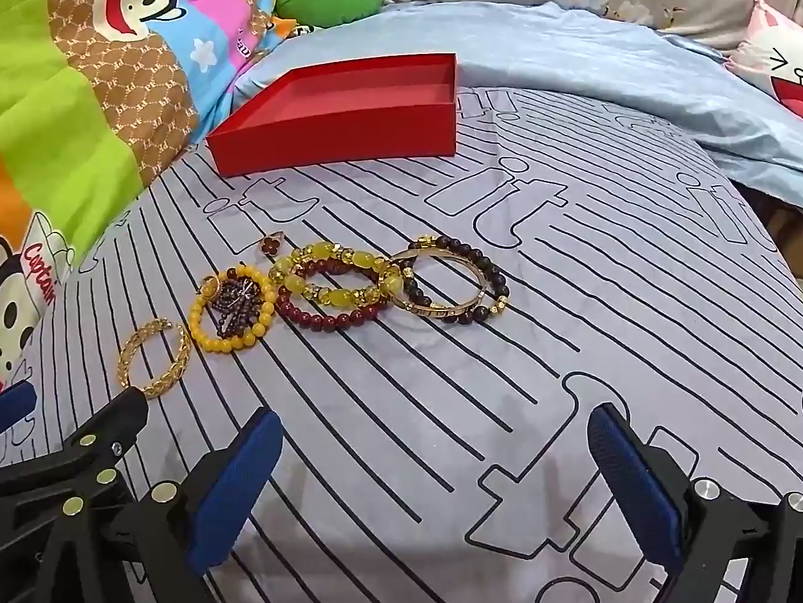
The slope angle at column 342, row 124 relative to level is 89 degrees.
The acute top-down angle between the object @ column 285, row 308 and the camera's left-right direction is 13 degrees.
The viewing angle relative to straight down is 42 degrees.
